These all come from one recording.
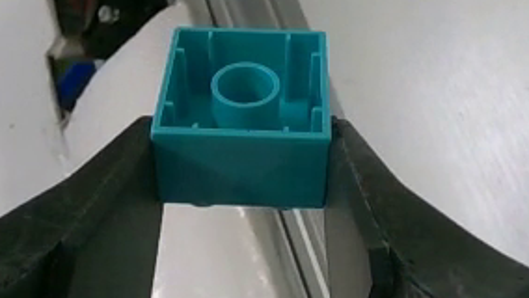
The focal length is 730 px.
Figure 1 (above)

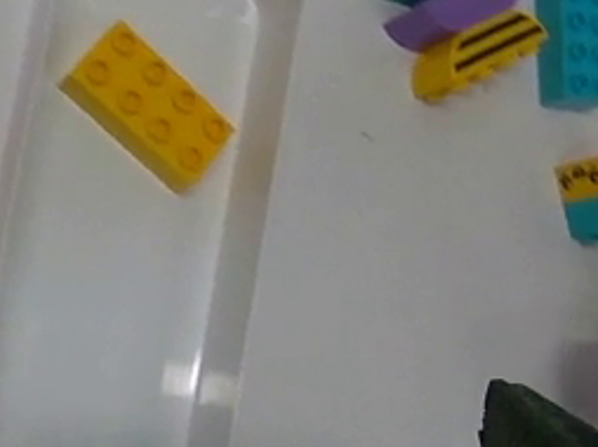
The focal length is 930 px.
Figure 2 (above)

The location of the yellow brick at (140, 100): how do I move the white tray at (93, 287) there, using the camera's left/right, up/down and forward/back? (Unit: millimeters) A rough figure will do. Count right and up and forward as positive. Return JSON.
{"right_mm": 20, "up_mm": 72, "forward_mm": -9}
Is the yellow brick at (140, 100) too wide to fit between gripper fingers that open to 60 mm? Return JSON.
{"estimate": false}
